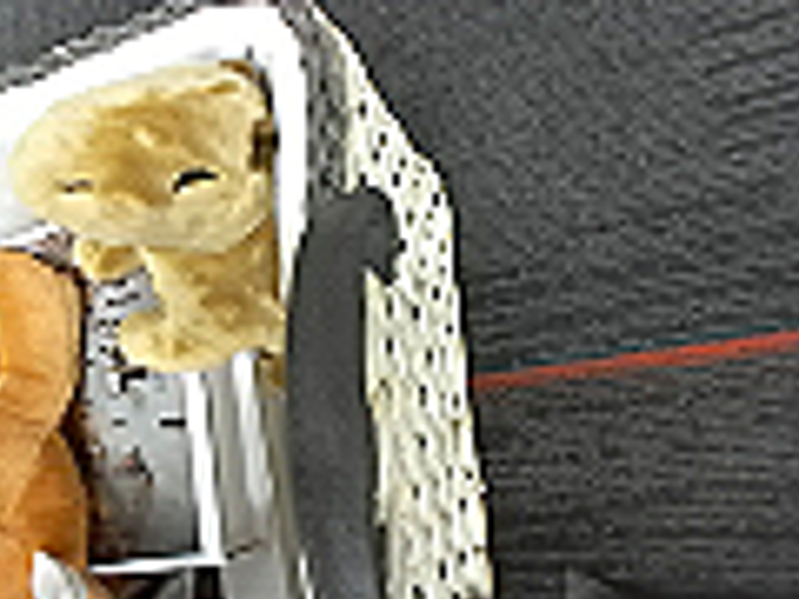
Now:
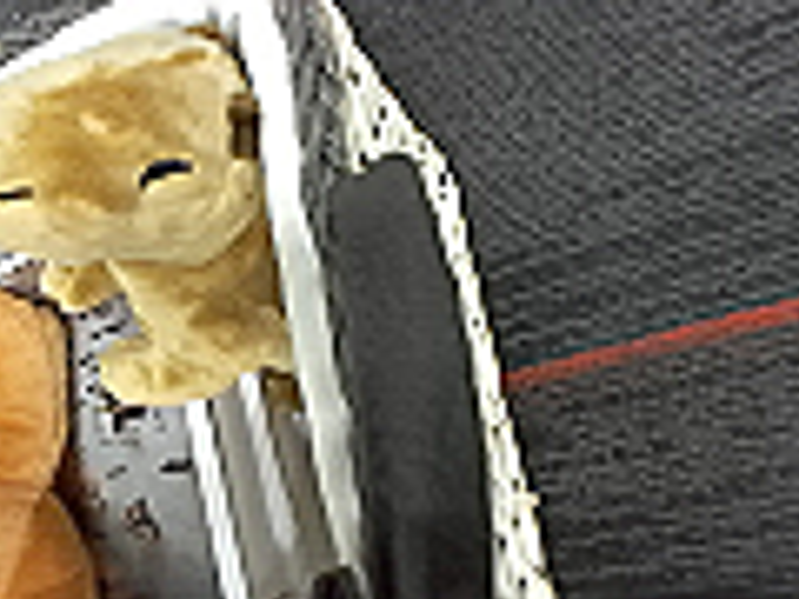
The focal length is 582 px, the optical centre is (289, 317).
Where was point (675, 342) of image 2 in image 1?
[634, 365]
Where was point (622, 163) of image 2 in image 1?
[610, 201]
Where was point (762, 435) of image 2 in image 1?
[697, 453]
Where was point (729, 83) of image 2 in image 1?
[711, 143]
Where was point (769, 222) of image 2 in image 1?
[728, 270]
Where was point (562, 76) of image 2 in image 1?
[569, 117]
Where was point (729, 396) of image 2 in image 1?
[673, 416]
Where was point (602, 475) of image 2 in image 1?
[555, 474]
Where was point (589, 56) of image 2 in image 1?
[593, 103]
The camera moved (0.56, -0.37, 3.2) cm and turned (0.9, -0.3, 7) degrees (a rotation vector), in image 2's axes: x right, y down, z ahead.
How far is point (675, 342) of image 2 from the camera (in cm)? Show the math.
In image 1: (634, 365)
Lens distortion: small
Corrected for the turn = (634, 365) rotated by (-0.9, 0.3, -7) degrees = (642, 332)
Shift in x = 642 − 675 = -33 px
Pixels from centre = 642 − 289 = 353 px
Depth = (focal length × move right − pixels from centre × move ahead) ÷ shift = (582 × 0.56 − 353 × 3.2) ÷ (-33) = (325.92 − 1129.6) ÷ (-33) = -803.68 ÷ (-33) = 24.4 cm
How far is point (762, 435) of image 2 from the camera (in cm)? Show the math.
In image 1: (697, 453)
Lens distortion: small
Corrected for the turn = (697, 453) rotated by (-0.9, 0.3, -7) degrees = (717, 412)
Shift in x = 717 − 762 = -45 px
Pixels from centre = 717 − 289 = 428 px
Depth = (focal length × move right − pixels from centre × move ahead) ÷ shift = (582 × 0.56 − 428 × 3.2) ÷ (-45) = (325.92 − 1369.6) ÷ (-45) = -1043.68 ÷ (-45) = 23.2 cm
